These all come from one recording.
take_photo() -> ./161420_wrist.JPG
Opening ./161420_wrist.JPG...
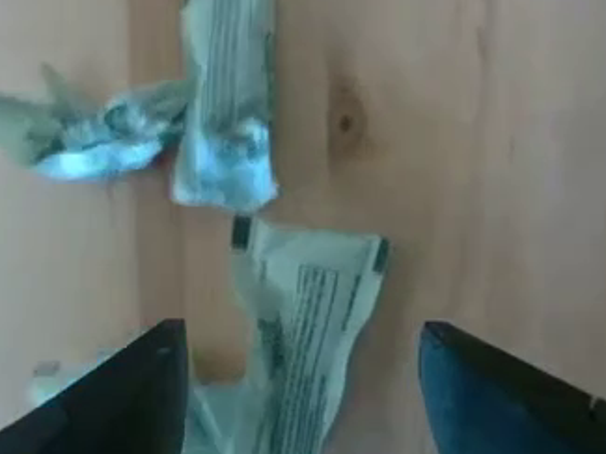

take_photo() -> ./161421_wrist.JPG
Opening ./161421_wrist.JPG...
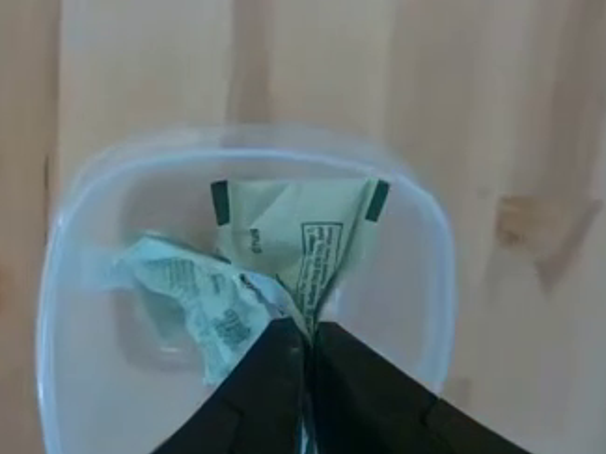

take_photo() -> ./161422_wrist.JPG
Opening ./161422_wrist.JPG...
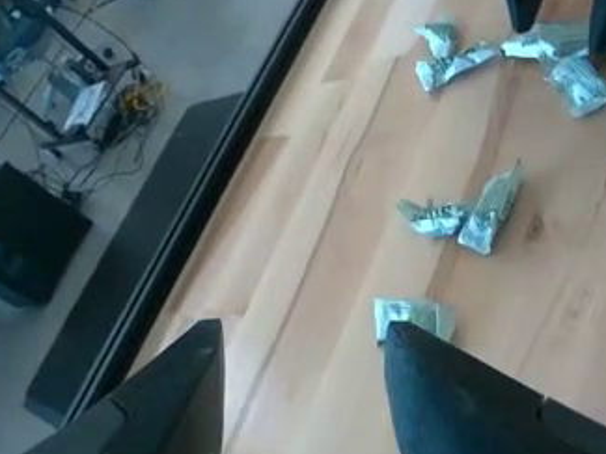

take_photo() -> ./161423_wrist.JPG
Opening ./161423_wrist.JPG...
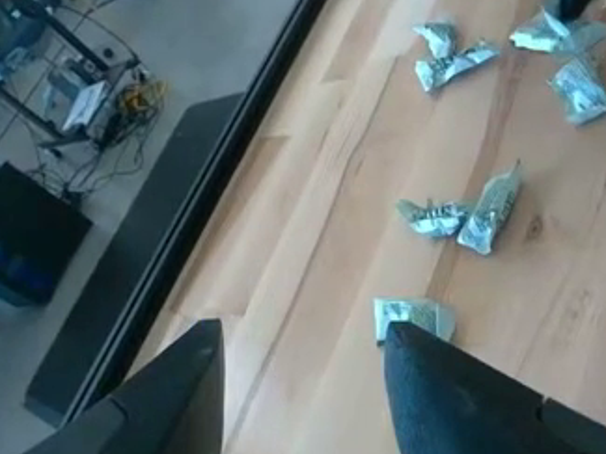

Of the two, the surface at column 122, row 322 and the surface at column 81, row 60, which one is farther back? the surface at column 81, row 60
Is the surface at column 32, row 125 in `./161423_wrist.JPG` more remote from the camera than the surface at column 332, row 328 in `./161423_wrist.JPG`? yes
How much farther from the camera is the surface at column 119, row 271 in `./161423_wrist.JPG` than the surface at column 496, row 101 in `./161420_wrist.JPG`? 2217mm
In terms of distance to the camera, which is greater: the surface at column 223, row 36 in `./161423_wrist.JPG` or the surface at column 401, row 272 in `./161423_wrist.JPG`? the surface at column 223, row 36 in `./161423_wrist.JPG`
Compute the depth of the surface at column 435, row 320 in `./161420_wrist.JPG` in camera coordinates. ~123mm
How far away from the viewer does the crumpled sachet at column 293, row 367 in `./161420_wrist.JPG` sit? ~123mm
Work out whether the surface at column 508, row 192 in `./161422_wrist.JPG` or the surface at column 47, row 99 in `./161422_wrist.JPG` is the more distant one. the surface at column 47, row 99 in `./161422_wrist.JPG`
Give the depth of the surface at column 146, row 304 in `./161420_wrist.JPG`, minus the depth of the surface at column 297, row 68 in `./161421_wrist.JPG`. -34mm
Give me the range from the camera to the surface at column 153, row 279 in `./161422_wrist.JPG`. ~481mm
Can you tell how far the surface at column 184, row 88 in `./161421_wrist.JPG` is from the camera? ~158mm
